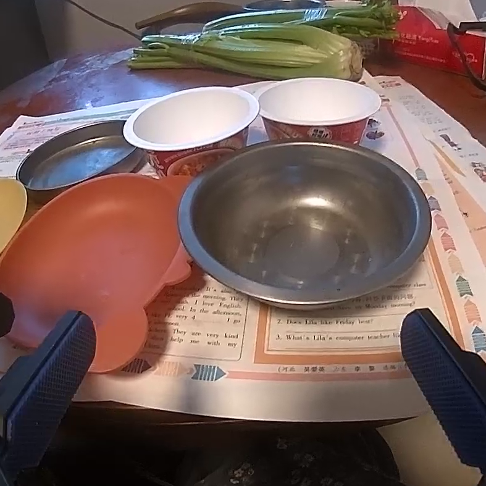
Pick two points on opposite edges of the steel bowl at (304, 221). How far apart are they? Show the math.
Real size: about 14.2 cm
Edges: (178, 221), (430, 226)
Size in the image = sqrt((430 - 178)^2 + (226 - 221)^2) = 252 px
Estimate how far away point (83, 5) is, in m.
1.312
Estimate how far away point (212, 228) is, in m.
0.234
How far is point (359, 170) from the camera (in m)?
0.255
